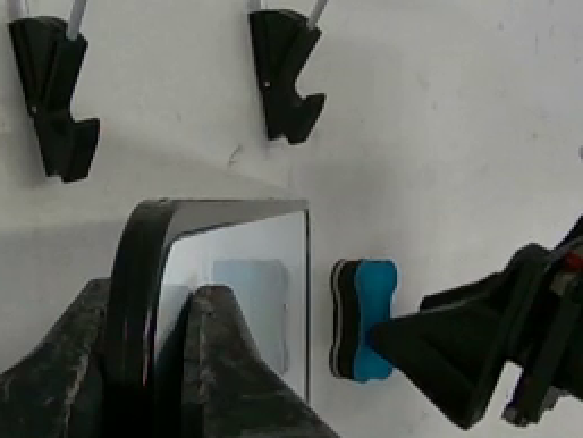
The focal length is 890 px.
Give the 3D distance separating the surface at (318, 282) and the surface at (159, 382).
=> I get 41.8 cm.
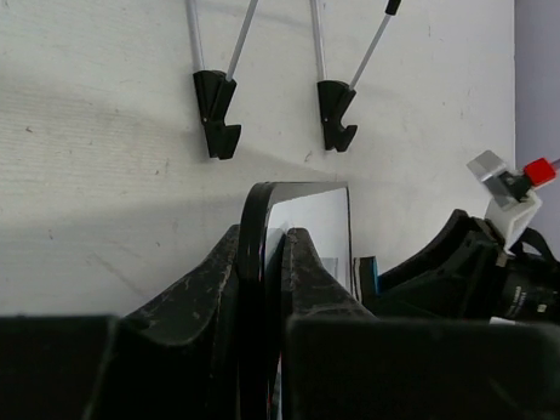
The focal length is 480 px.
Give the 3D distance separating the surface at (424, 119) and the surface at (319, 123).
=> I get 20.2 cm.
